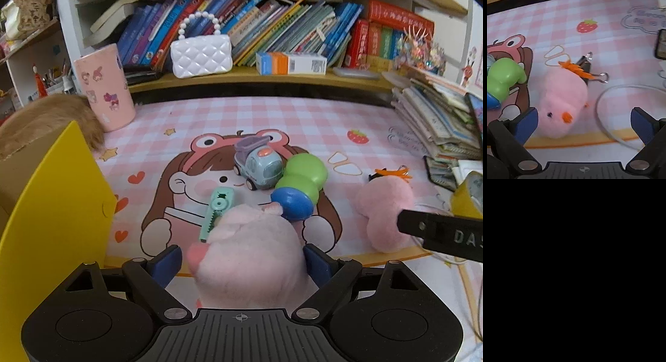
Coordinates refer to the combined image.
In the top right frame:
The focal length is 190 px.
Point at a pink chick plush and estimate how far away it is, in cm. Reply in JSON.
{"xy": [562, 99], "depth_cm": 17.7}
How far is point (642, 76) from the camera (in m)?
0.233
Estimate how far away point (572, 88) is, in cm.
18.3
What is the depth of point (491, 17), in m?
0.448
